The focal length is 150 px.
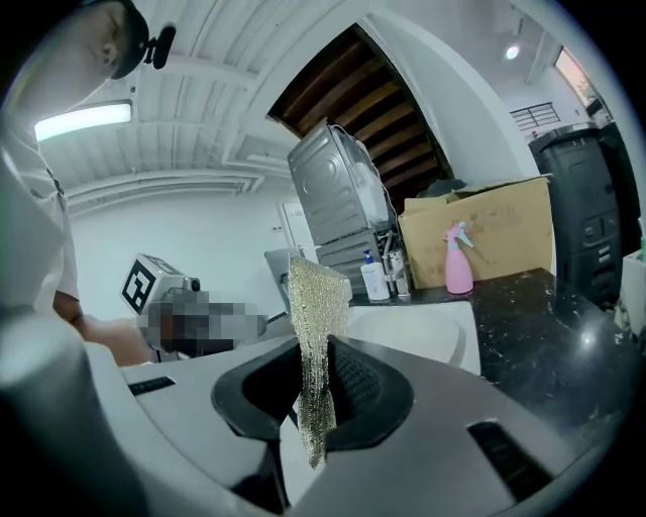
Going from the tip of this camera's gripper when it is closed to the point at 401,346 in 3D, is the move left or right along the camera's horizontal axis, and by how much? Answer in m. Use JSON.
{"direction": "right", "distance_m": 0.196}

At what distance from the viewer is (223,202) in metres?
2.050

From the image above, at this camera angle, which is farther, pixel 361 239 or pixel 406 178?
pixel 406 178

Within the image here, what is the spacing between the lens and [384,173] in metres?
1.880

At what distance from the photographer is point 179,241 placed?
1537 mm

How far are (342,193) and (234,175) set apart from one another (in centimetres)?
179.4

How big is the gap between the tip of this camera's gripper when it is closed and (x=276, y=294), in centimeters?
238.2

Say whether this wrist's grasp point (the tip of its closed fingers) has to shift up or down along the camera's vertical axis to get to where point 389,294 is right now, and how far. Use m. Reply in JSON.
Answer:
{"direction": "down", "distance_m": 0.087}

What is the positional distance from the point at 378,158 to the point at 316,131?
1.197 m

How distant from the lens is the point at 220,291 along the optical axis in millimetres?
1793

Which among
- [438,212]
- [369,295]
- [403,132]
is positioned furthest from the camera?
[403,132]

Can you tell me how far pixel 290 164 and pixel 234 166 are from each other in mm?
1253

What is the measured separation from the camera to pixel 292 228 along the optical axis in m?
2.868

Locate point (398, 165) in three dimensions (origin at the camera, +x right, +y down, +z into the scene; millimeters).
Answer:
(1042, -1248, 1724)

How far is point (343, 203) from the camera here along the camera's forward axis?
3.100ft

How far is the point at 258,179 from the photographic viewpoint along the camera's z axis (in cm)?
217.5

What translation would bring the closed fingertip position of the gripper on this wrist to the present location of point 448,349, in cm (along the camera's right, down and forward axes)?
(25.9, 12.6, 11.4)

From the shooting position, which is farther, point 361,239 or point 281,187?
point 281,187

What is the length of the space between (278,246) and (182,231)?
57.75 inches

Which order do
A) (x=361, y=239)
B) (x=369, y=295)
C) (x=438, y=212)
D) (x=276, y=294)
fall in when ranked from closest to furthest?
(x=438, y=212) < (x=369, y=295) < (x=361, y=239) < (x=276, y=294)

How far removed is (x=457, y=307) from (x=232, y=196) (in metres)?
2.808

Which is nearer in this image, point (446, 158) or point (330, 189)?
point (330, 189)

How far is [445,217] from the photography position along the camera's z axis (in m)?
0.397

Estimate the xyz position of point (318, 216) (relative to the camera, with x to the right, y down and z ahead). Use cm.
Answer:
(-1.2, -30.9, 110.0)

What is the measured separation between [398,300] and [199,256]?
86.92 inches

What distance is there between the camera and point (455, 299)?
0.359m

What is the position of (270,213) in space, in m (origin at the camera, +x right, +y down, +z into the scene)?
(-0.895, -0.806, 2.602)
